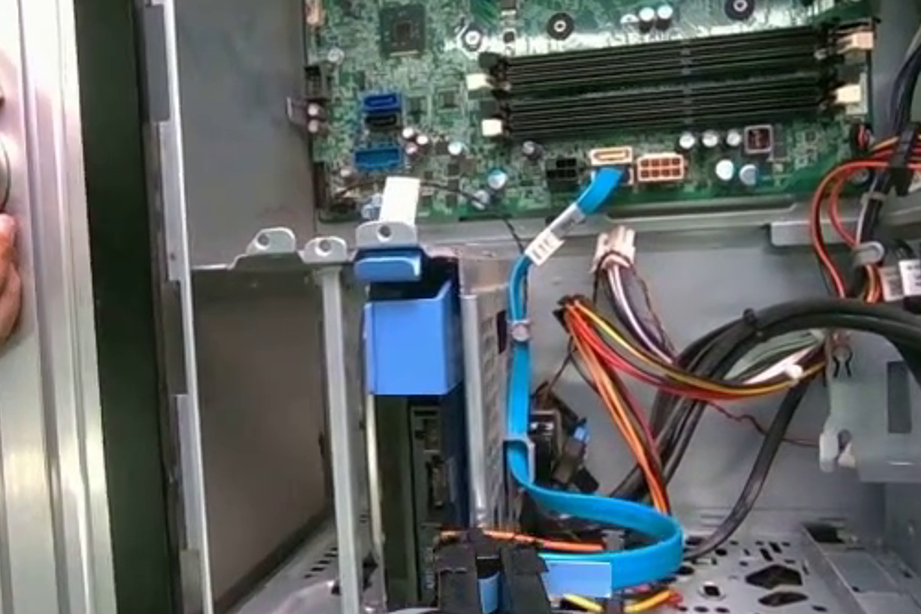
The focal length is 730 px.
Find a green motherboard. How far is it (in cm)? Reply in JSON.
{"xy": [533, 15], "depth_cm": 33.0}
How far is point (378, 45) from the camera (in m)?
0.35
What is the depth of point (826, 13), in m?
0.30
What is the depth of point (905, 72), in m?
0.29
